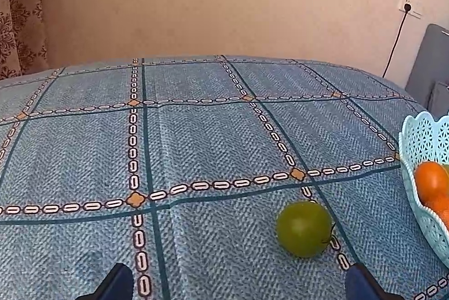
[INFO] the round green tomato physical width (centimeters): 3.4
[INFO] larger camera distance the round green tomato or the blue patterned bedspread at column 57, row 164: blue patterned bedspread
